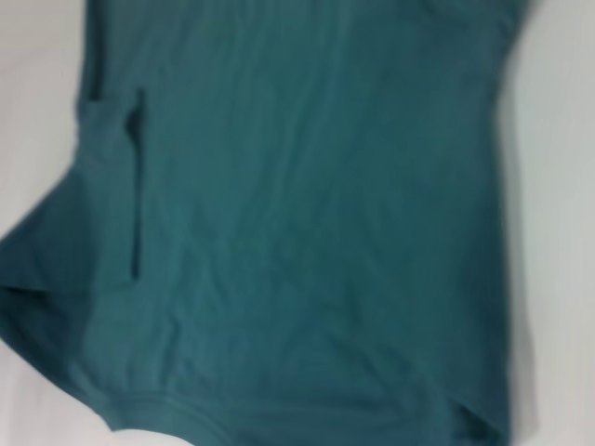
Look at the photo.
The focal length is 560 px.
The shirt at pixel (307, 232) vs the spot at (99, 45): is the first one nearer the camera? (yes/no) Yes
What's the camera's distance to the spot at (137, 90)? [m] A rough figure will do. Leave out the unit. 0.54
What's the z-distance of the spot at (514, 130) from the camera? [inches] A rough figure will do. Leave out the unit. 11
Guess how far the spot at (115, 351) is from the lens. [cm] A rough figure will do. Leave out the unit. 48
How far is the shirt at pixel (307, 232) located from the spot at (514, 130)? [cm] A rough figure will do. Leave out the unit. 14
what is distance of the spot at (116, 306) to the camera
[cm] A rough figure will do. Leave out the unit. 49
